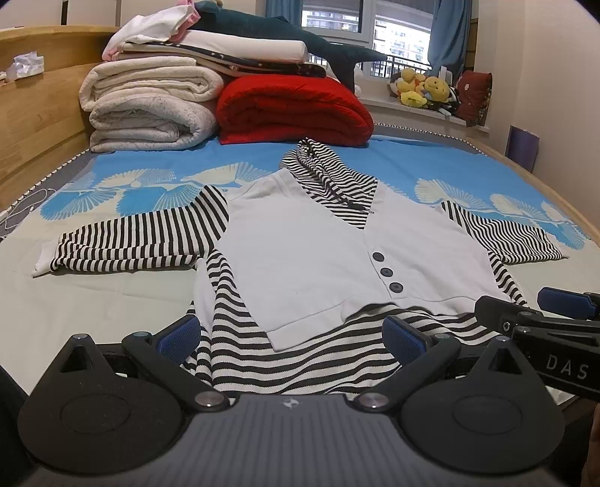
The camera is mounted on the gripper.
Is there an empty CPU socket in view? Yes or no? No
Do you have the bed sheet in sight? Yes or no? Yes
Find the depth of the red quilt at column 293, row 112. 0.886 meters
